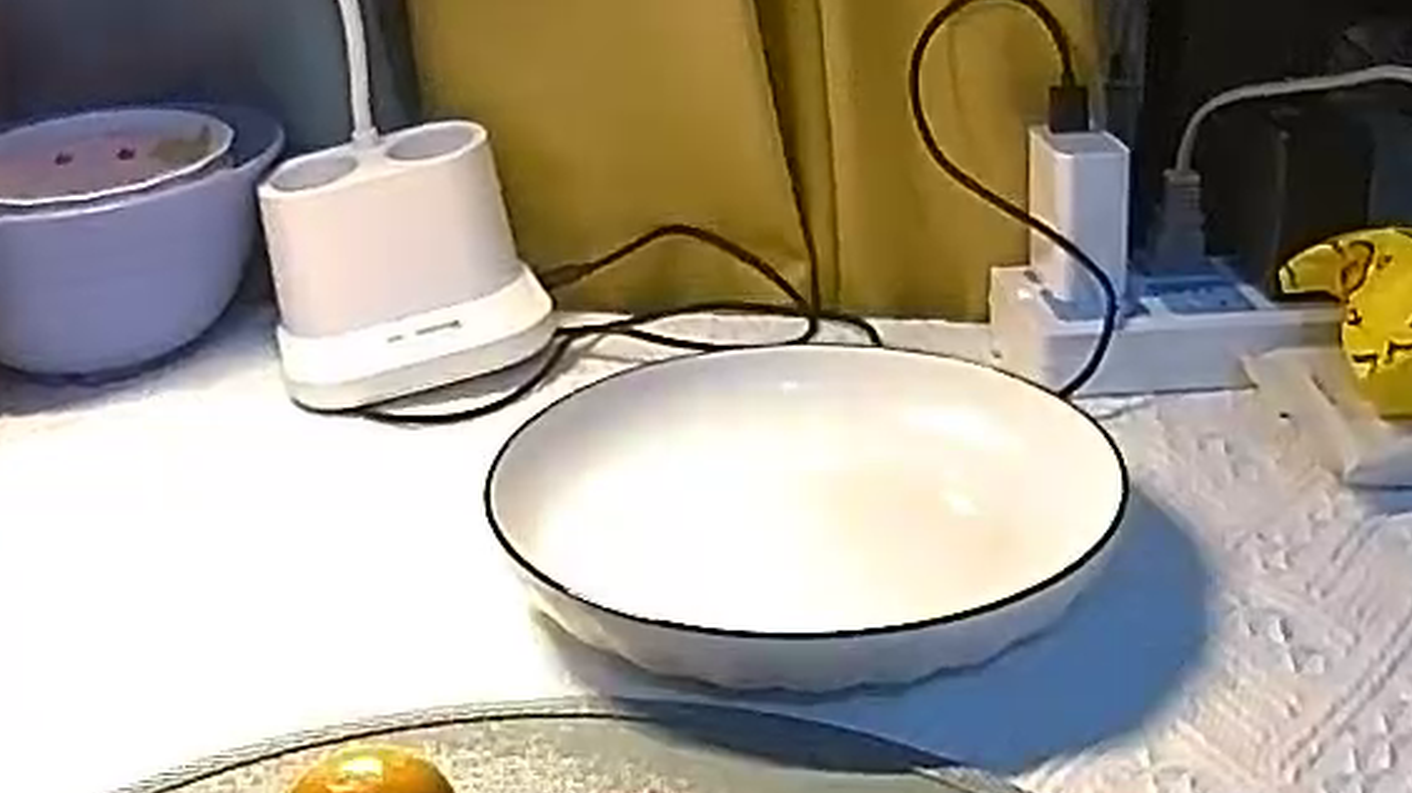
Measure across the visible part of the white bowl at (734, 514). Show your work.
Physical size ≈ 17.1 cm
Opposite edges: (489, 517), (1122, 517)
Size in the image = 1122 - 489 = 633 px
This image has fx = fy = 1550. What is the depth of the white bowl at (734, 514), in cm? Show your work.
Distance from the camera = focal length × physical size / size in the image = 1550 × 17.1 / 633 = 41.9 cm
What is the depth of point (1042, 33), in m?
0.521
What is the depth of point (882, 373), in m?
0.489
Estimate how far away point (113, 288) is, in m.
0.523
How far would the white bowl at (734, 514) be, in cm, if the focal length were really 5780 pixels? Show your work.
Distance from the camera = focal length × physical size / size in the image = 5780 × 17.1 / 633 = 156.1 cm
